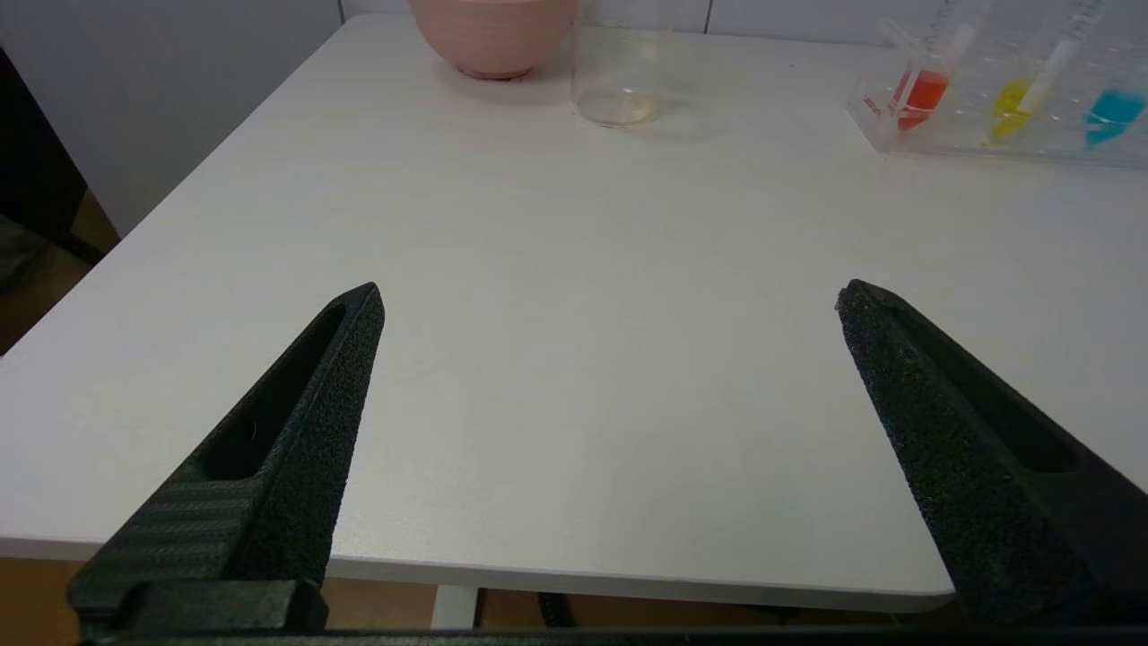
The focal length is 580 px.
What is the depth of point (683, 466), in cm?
24.2
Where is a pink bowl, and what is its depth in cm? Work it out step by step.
Pixel: (496, 37)
Edges: (425, 39), (561, 39)
Apparent size = 561 - 425 = 136 px
Actual size ≈ 11.4 cm
Depth = focal length * actual size / apparent size = 580 * 11.4 / 136 = 48.6 cm
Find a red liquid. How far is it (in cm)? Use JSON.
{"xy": [930, 86], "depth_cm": 43.4}
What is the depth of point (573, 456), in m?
0.24
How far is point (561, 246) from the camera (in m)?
0.35
